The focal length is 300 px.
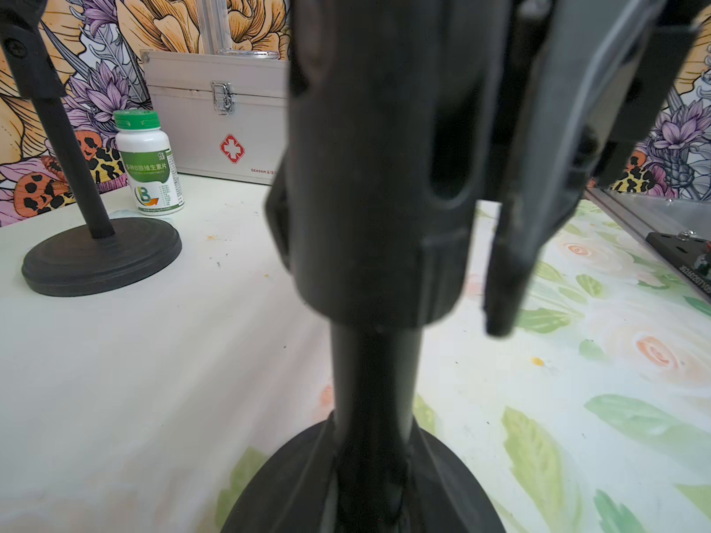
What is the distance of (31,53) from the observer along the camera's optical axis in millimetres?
215

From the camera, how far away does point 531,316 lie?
0.242m

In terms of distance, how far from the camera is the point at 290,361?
20.5 centimetres

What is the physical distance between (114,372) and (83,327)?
0.194ft

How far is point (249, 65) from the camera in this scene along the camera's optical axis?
0.414 metres

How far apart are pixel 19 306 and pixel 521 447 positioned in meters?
0.362

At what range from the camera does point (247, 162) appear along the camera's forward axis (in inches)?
18.93

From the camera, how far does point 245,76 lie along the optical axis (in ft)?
1.384

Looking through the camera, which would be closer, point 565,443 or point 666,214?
point 565,443

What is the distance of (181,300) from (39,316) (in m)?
0.094

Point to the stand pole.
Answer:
[374,392]

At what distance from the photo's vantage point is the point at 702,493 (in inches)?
5.42

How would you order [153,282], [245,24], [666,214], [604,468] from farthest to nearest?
1. [245,24]
2. [666,214]
3. [153,282]
4. [604,468]

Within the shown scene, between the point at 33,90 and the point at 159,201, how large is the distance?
6.39 inches

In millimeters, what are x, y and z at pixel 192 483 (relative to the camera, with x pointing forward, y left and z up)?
(146, 75, -94)

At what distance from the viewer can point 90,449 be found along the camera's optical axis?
0.160 m

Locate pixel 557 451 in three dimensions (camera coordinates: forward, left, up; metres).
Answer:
(0.155, -0.107, -0.092)

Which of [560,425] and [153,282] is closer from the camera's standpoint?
[560,425]
